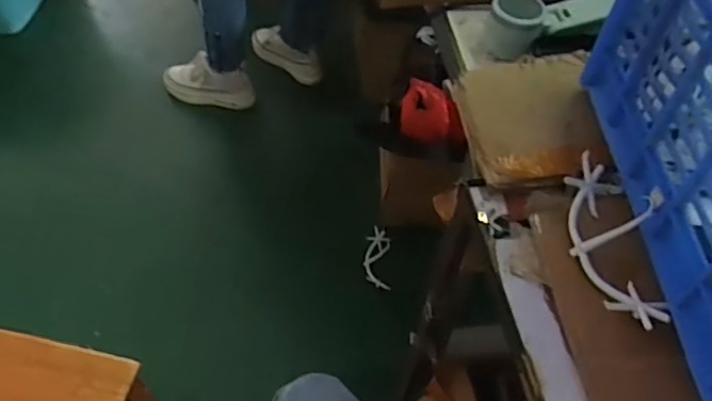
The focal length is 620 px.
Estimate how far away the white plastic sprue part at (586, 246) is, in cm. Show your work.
Endpoints: (586, 150), (651, 329)
Real size ≈ 15.8 cm
Size in the image = sqrt((651 - 586)^2 + (329 - 150)^2) = 190 px
Depth = focal length * real size / size in the image = 620 * 15.8 / 190 = 51.6 cm
